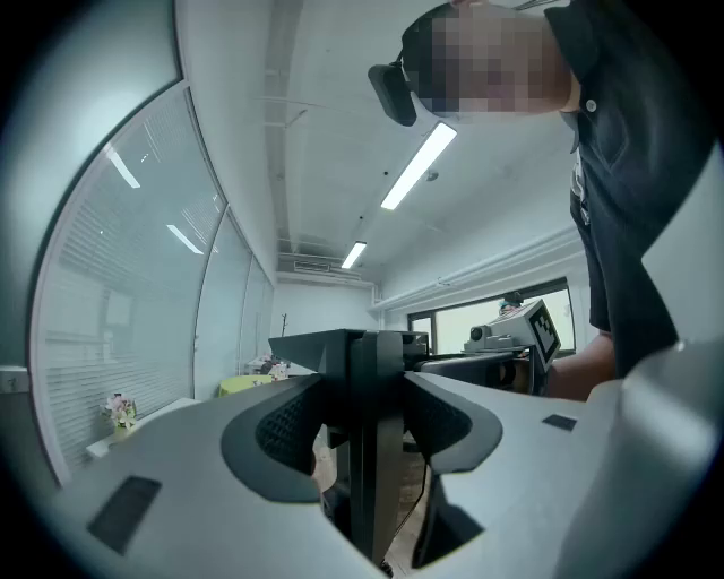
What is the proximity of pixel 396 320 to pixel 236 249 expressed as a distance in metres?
3.736

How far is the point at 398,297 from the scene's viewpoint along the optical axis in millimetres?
3389

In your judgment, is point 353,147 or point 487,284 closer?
point 353,147

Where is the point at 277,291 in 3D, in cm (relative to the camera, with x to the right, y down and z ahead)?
(-212.5, 0.4, 400.2)

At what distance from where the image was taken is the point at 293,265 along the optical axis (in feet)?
13.653

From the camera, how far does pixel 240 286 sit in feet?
5.981

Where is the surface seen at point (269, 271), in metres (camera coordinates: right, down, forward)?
(-1.886, -0.386, 3.201)

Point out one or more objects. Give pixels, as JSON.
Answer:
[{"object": "black upright plate", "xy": [373, 386]}]

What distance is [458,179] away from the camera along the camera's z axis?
1.958 meters

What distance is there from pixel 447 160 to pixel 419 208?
3.065 ft

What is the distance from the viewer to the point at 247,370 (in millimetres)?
2052

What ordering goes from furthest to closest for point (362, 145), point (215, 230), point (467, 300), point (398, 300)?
1. point (398, 300)
2. point (467, 300)
3. point (362, 145)
4. point (215, 230)

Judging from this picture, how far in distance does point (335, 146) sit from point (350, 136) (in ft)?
0.740

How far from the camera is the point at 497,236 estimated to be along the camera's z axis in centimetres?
188.9

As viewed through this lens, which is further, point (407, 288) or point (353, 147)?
point (407, 288)

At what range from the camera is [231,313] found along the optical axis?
1.613 meters

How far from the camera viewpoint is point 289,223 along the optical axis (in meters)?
2.920

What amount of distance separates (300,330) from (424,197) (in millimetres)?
3780
